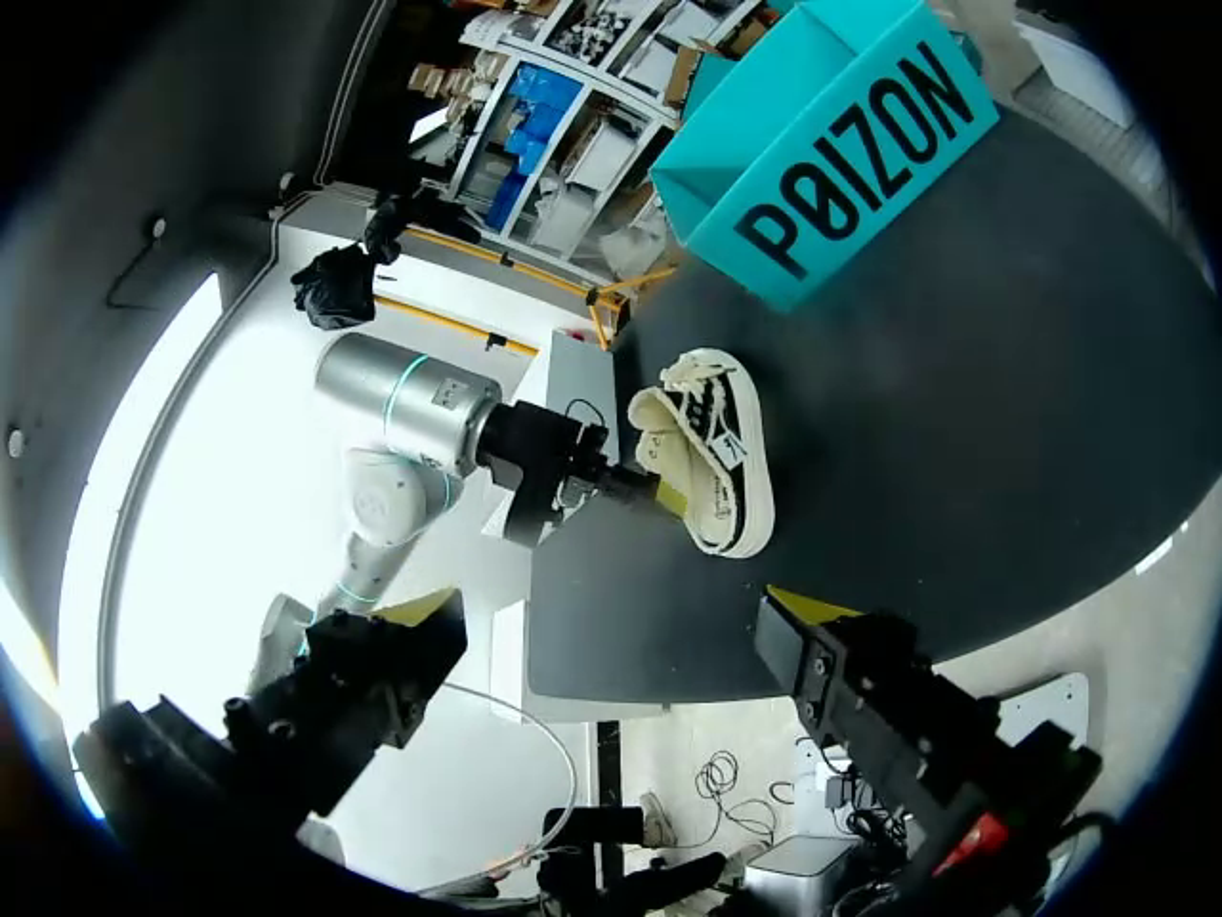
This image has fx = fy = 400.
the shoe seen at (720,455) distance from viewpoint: 14.7 inches
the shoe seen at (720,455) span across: 5.0 inches
